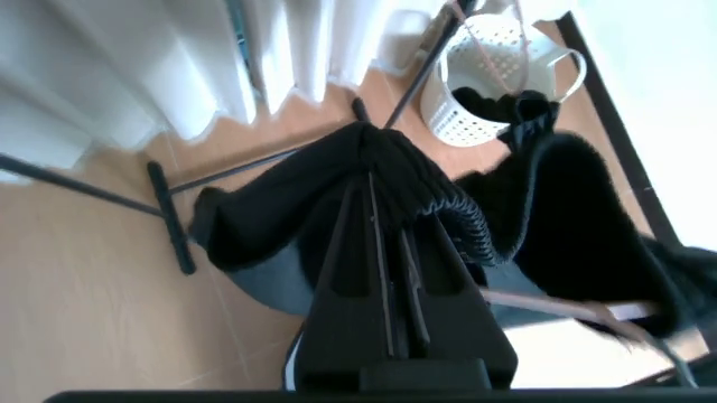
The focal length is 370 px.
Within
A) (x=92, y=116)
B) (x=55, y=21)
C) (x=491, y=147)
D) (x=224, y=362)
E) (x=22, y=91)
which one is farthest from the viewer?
(x=491, y=147)

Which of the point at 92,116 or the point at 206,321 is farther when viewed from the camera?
the point at 206,321

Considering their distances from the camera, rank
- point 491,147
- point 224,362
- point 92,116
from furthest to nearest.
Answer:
point 491,147
point 224,362
point 92,116

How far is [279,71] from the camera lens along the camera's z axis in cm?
112.2

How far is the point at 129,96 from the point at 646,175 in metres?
1.851

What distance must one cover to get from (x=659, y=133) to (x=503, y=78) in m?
0.601

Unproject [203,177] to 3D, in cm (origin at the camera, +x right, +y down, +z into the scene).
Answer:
(-53.0, -8.6, 126.9)

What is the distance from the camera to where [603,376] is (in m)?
1.285

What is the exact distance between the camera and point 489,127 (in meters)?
1.148

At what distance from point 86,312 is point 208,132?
703mm

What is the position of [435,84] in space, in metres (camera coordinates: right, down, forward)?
(0.258, -0.383, 1.186)

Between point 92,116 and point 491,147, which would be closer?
point 92,116

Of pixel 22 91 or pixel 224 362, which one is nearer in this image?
pixel 22 91

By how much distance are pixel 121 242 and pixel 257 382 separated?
0.641 meters

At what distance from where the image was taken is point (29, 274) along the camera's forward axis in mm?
1148

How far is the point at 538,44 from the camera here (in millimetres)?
1213

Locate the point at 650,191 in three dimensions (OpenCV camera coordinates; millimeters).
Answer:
(1154, -39, 1418)

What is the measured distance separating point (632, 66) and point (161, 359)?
1979 millimetres

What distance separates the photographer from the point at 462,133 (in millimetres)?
1255

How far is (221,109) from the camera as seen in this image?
1284 millimetres

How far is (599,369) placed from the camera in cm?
128.3

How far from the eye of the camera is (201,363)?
1158 mm

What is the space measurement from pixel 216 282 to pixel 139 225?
32.5 cm
